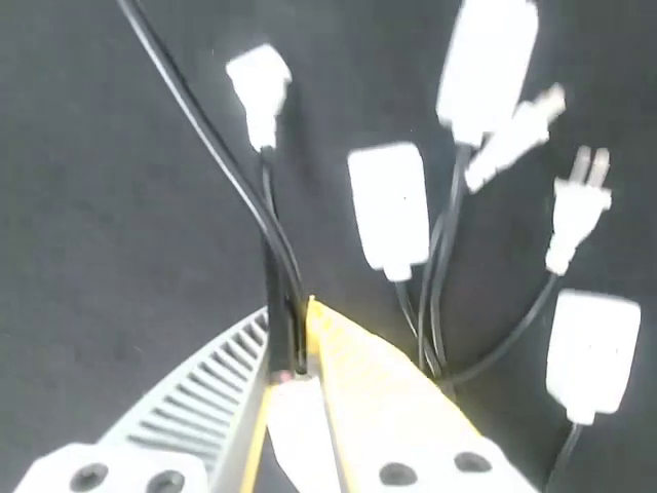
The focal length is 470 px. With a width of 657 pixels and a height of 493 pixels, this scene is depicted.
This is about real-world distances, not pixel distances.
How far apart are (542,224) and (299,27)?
5.86 inches

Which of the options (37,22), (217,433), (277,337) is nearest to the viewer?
(217,433)

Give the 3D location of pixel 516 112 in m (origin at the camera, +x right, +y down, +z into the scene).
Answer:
(0.092, -0.059, 0.216)

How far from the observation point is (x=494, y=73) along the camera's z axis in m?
0.201

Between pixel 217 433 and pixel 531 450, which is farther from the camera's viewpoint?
pixel 531 450

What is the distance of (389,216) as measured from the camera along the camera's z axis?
22.5cm

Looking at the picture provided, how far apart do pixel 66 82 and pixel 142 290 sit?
4.10 inches

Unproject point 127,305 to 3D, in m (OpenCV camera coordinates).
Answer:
(-0.093, 0.032, 0.231)

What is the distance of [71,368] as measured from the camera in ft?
0.767

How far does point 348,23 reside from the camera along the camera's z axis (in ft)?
0.714

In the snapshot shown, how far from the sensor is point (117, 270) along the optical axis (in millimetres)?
229

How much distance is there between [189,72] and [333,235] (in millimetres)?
102

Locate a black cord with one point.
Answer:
(271, 203)

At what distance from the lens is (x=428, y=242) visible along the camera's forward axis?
8.92 inches

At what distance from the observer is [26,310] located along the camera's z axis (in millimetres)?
231

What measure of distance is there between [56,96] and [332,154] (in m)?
0.133

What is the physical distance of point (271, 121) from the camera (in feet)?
0.693

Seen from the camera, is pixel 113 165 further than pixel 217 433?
Yes
